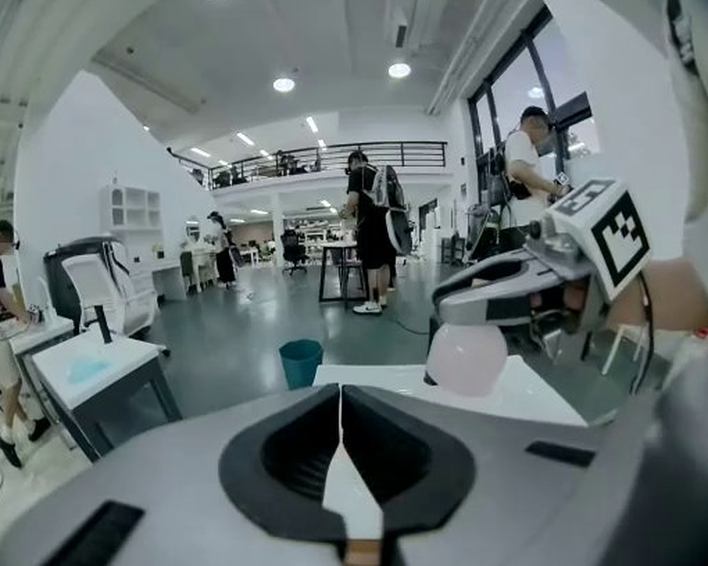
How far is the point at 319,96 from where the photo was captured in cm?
514.8

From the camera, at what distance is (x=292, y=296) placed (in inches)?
125.00

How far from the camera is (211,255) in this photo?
4.071 m

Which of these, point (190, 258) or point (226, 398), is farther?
point (190, 258)

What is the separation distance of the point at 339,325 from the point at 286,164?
617.1cm

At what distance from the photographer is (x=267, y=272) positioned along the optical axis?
554.4 cm

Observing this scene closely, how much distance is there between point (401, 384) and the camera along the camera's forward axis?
1.683 ft

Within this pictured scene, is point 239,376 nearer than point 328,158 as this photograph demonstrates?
Yes

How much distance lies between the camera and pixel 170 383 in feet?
3.569

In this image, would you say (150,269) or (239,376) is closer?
(239,376)

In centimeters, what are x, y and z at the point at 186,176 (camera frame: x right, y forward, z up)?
(-359.5, 345.7, 232.1)

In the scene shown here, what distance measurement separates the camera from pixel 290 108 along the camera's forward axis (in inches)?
216.40

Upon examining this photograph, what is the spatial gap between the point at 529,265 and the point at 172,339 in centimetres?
263.8

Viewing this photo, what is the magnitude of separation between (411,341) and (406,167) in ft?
18.445

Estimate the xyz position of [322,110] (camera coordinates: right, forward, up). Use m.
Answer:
(-0.941, 5.621, 5.653)

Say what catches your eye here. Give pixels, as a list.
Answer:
- counter [528, 397]

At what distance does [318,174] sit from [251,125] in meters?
3.614

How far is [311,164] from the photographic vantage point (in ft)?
20.367
